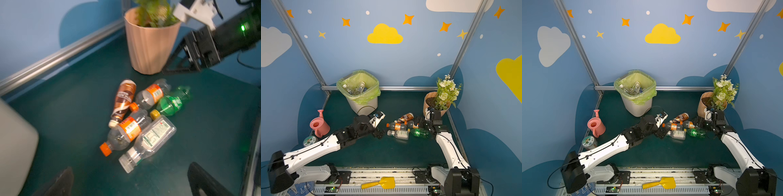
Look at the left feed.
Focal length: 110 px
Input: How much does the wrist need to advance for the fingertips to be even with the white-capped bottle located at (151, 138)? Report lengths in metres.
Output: around 0.155 metres
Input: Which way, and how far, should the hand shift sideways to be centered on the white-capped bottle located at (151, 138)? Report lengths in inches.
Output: right by 2.3 inches
